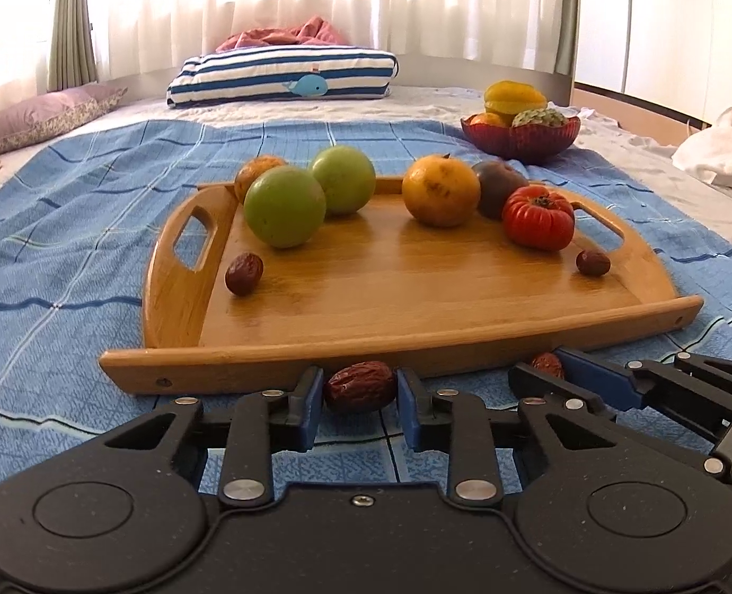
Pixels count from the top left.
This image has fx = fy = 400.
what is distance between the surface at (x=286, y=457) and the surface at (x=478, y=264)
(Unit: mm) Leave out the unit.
191
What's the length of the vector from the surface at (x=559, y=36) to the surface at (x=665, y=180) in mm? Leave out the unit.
1385
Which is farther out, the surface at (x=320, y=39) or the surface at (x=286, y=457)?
surface at (x=320, y=39)
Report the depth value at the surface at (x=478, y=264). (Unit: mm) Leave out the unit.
275
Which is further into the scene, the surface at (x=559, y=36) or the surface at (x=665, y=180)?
surface at (x=559, y=36)
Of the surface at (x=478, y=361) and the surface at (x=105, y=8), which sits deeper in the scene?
surface at (x=105, y=8)
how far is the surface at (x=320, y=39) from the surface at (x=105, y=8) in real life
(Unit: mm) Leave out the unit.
1033
